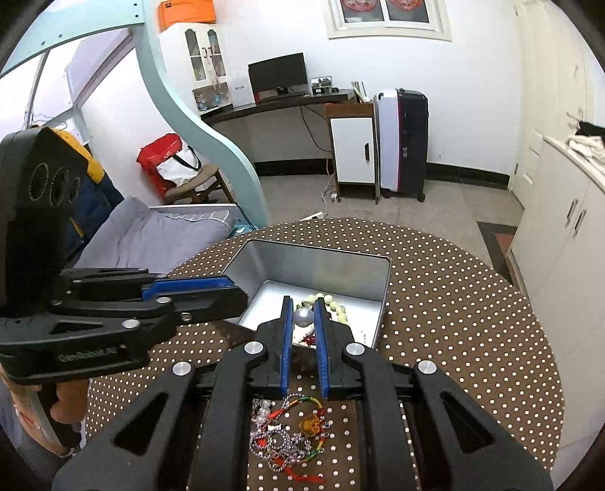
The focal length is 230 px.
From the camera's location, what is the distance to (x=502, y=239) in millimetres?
1094

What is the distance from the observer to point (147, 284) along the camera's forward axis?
0.119 m

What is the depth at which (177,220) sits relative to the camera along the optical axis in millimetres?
808

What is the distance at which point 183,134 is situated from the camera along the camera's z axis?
65.1 cm

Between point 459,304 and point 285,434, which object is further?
point 459,304

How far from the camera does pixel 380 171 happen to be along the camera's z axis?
149.2 cm

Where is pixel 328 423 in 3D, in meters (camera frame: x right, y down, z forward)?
(0.020, 0.136, 0.144)

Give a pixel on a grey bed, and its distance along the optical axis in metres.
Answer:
[151,230], 0.811 metres

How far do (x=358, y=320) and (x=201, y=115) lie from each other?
1957mm

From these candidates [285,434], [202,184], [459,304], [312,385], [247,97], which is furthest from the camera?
[247,97]

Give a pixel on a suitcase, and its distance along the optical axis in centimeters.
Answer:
(403,139), 127.7 centimeters

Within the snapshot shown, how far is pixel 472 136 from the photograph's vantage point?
1.435 m

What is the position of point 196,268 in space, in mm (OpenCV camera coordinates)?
(-152, 31, 312)

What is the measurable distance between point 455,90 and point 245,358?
2.140m

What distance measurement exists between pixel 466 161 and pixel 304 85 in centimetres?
155.3

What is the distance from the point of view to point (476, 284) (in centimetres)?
20.7

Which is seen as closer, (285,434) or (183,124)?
(285,434)

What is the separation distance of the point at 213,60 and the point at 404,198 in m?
1.998

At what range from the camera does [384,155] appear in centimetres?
139.3
